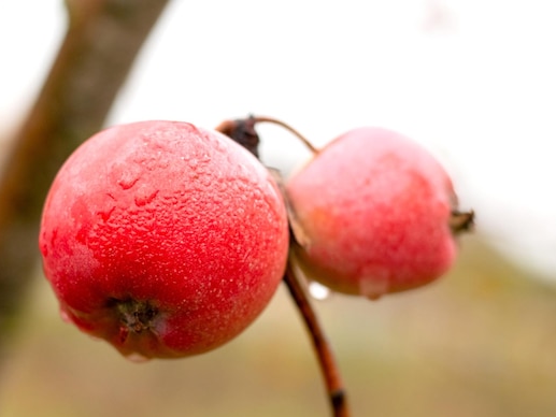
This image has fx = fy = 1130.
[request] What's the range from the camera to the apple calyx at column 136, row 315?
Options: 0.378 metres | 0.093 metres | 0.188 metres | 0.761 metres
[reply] 0.188 metres
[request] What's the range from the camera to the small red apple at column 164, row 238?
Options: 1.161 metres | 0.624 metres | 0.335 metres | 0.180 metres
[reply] 0.180 metres
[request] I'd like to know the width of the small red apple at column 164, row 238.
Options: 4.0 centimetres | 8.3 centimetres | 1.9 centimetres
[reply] 4.0 centimetres
